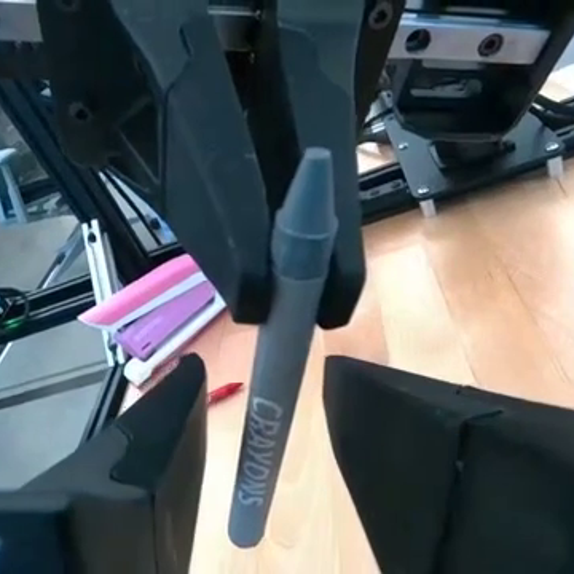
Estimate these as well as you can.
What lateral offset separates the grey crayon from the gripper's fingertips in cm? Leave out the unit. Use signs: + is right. -0.4
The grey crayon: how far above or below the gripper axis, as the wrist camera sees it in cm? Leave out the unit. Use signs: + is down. -2.6
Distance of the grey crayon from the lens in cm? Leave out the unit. 7.1
